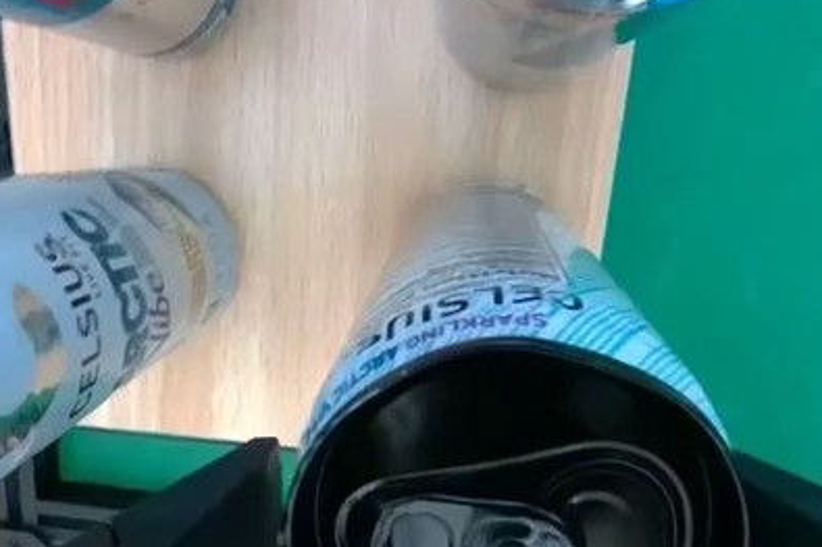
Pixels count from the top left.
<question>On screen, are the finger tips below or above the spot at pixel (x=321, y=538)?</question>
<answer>Above.</answer>
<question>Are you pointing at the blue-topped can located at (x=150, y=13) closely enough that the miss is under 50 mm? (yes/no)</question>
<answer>No.</answer>
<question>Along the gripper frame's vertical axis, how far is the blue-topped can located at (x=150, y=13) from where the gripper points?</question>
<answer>78 mm up.</answer>
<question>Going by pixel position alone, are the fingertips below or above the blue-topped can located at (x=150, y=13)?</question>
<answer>Below.</answer>
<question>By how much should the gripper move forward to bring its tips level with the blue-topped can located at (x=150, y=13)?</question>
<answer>Approximately 88 mm.</answer>
